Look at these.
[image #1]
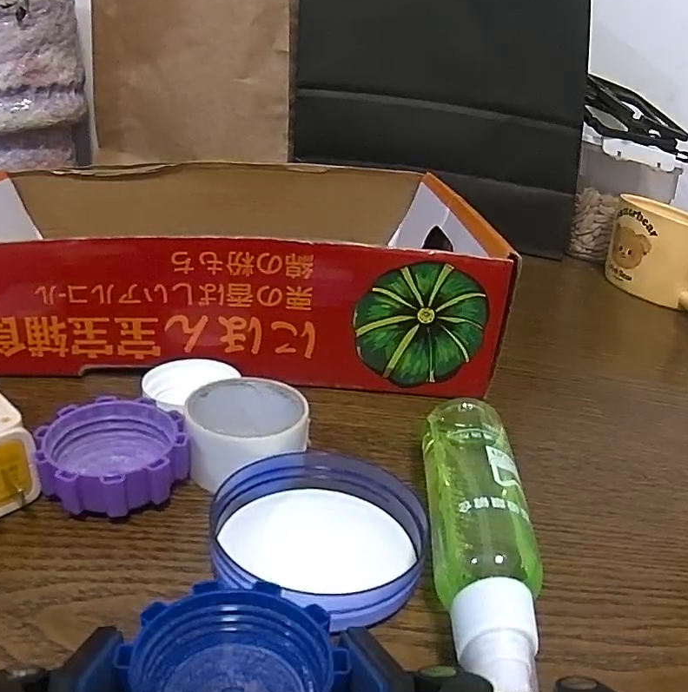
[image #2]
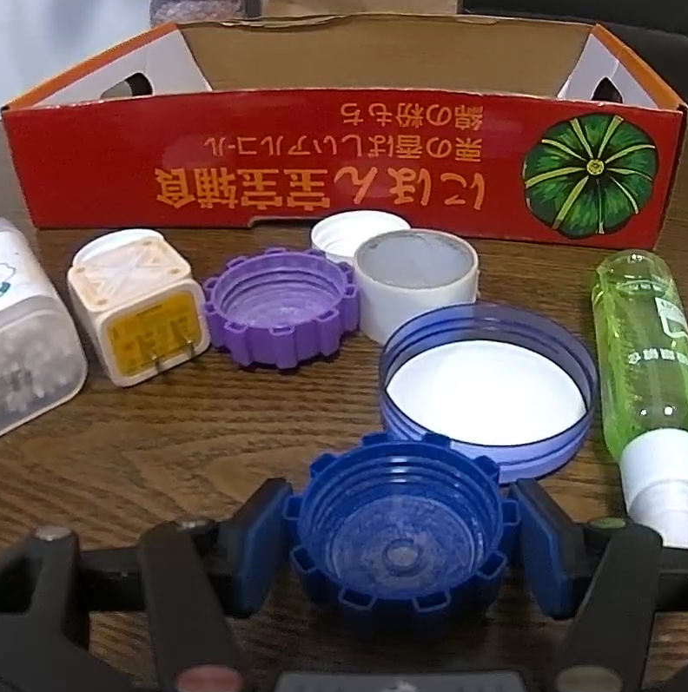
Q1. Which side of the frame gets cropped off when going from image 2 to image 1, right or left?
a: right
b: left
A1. b

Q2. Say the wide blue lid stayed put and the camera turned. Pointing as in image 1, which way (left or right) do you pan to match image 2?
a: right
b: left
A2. b

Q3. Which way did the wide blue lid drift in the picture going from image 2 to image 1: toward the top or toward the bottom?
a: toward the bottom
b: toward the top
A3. a

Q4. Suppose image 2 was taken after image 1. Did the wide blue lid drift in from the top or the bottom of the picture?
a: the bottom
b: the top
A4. a

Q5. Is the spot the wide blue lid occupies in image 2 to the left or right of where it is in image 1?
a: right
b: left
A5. a

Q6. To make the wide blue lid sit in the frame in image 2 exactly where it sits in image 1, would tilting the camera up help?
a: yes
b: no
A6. a

